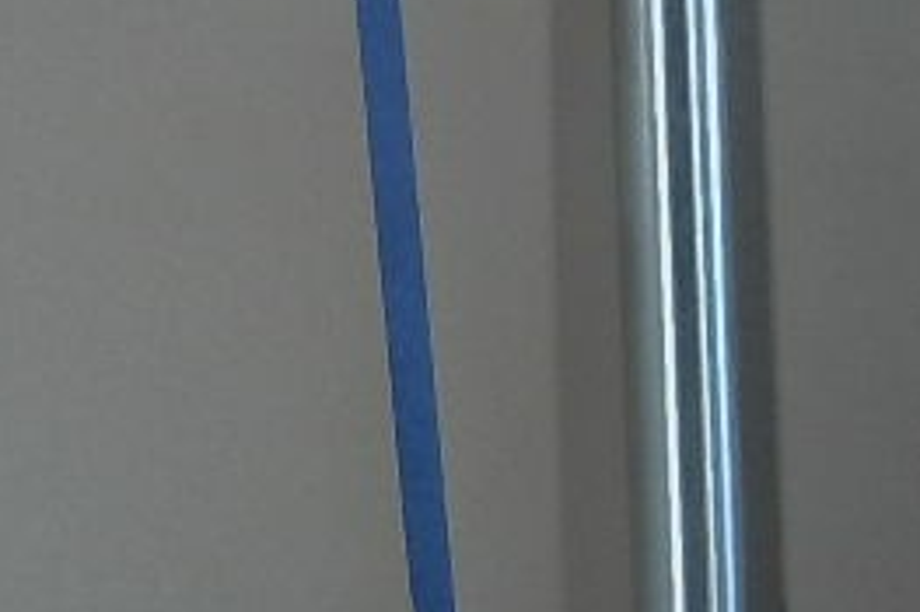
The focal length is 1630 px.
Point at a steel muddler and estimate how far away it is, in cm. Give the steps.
Pixel: (694, 351)
Edges: (627, 377), (739, 375)
Apparent size = sqrt((739 - 627)**2 + (377 - 375)**2) = 112 px
Physical size ~ 2.5 cm
Distance from the camera = focal length * physical size / apparent size = 1630 * 2.5 / 112 = 36.4 cm
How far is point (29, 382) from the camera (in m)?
0.36
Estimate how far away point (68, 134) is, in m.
0.36
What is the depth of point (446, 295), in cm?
36.4
